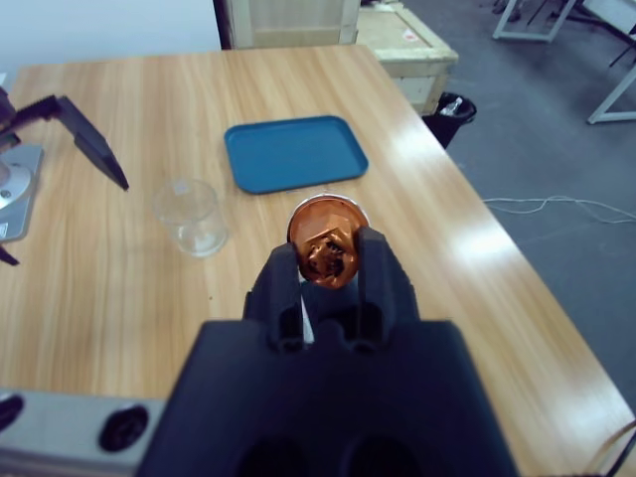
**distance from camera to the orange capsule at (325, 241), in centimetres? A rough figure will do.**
11 centimetres, roughly.

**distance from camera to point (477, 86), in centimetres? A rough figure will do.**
221 centimetres, roughly.

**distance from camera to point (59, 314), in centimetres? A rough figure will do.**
35 centimetres, roughly.

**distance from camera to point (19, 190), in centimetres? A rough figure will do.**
41 centimetres, roughly.

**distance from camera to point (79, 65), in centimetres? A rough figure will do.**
61 centimetres, roughly.

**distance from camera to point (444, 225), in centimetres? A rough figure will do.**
48 centimetres, roughly.

